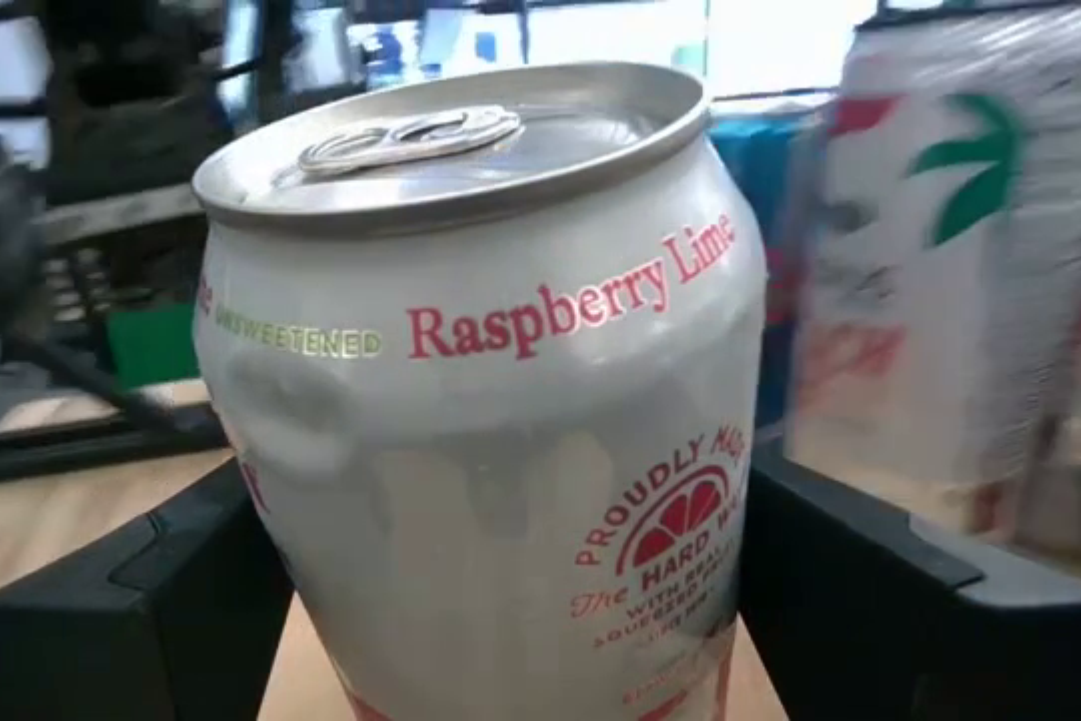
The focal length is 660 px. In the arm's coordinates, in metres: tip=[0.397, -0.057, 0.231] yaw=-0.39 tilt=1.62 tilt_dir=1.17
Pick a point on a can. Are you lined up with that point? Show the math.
Can: at (483, 303)
Where the gripper would land if lowered vertically: (521, 470)
Gap right in the picture ≈ -0.005 m
Gap up in the picture ≈ -0.045 m, after correcting for the viewing angle (in raw pixels, the point is above the landing spot)
Picture right, in the arm's axes = (cos(yaw), sin(yaw)) = (cos(-0.39), sin(-0.39)) = (0.925, -0.380)
Picture up, in the arm's axes = (-sin(yaw), cos(yaw)) = (0.380, 0.925)
Move = gap right × picture right + gap up × picture up = -0.005 × (0.925, -0.380) + (-0.045) × (0.380, 0.925) = (-0.022, -0.040) m
Goal = tip + move = (0.397, -0.057) + (-0.022, -0.040) = (0.375, -0.097) m
Length of the move = √((-0.022)² + (-0.040)²) = 0.046 m
Lined up (within 0.02 m)? 0.046 ≥ 0.02, so no
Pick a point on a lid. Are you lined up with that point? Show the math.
Lid: at (451, 151)
Where the gripper would land if lowered vertically: (521, 470)
Gap right in the picture ≈ -0.008 m
Gap up in the picture ≈ -0.021 m, after correcting for the viewing angle (in raw pixels, the point is above the landing spot)
Picture right, in the arm's axes = (cos(yaw), sin(yaw)) = (cos(-0.39), sin(-0.39)) = (0.925, -0.380)
Picture up, in the arm's axes = (-sin(yaw), cos(yaw)) = (0.380, 0.925)
Move = gap right × picture right + gap up × picture up = -0.008 × (0.925, -0.380) + (-0.021) × (0.380, 0.925) = (-0.015, -0.016) m
Goal = tip + move = (0.397, -0.057) + (-0.015, -0.016) = (0.382, -0.073) m
Length of the move = √((-0.015)² + (-0.016)²) = 0.022 m
Lined up (within 0.02 m)? 0.022 ≥ 0.02, so no
